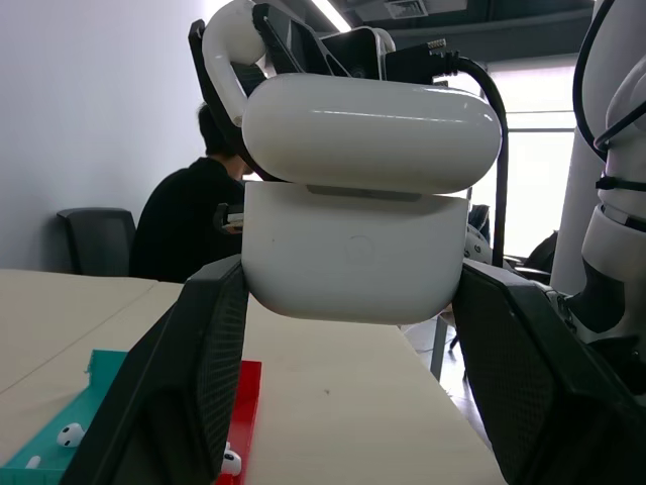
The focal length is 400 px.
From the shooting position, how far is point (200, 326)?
0.066 meters

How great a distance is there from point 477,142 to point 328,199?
0.032 m

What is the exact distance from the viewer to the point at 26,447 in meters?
0.286

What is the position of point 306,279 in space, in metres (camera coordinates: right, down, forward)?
(-0.003, 0.007, 0.087)

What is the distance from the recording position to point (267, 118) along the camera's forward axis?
7.3 cm

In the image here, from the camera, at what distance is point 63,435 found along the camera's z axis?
283 millimetres

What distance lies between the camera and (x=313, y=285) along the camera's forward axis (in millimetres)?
87

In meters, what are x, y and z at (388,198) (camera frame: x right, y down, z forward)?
(0.014, -0.010, 0.086)

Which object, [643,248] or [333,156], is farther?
[643,248]

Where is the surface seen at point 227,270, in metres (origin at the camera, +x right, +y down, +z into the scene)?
(-0.020, 0.005, 0.086)

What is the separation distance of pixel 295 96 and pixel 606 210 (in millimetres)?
305

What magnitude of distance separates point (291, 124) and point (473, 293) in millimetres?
52

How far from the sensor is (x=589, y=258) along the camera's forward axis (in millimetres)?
301

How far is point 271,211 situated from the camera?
0.286 feet

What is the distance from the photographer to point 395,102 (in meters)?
0.072

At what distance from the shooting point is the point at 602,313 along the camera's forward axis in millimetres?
292

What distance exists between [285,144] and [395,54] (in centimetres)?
15.5

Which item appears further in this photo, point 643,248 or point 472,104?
point 643,248

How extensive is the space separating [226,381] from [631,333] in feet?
1.043

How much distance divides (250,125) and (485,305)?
0.191 ft

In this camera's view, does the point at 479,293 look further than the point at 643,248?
No
